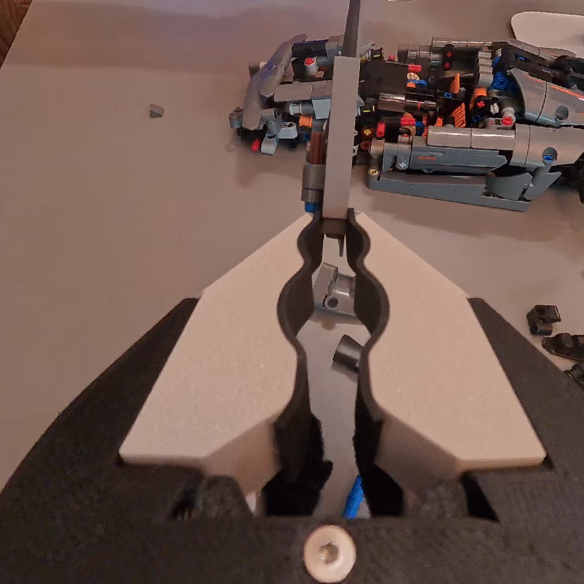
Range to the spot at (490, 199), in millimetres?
255mm
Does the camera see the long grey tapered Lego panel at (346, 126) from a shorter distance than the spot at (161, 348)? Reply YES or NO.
NO
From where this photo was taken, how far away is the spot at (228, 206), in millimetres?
265mm
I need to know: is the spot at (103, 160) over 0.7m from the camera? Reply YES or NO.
NO
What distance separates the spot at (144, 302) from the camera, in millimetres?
232mm
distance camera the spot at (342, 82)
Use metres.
0.128m
